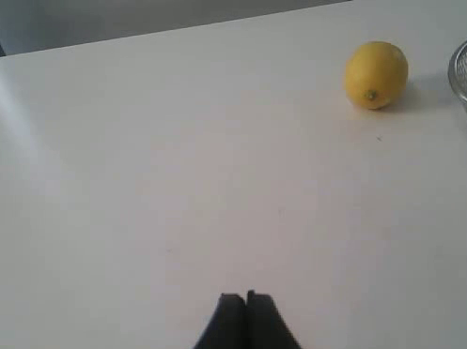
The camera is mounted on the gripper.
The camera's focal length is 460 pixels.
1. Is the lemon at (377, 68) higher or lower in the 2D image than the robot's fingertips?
Higher.
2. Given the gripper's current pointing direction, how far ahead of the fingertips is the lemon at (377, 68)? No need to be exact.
Roughly 12 in.
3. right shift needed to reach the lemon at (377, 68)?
Yep.
